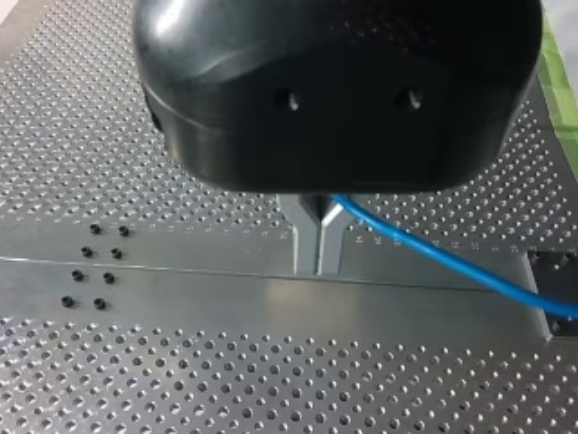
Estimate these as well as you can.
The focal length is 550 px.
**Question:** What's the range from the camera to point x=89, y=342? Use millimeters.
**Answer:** around 484 mm

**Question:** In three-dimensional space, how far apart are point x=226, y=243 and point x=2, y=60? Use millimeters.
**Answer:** around 465 mm

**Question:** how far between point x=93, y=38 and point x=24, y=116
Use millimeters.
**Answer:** around 191 mm

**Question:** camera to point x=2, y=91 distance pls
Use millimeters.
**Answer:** around 725 mm

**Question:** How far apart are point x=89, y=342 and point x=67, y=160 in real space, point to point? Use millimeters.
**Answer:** around 252 mm

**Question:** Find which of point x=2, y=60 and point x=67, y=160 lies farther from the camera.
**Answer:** point x=2, y=60

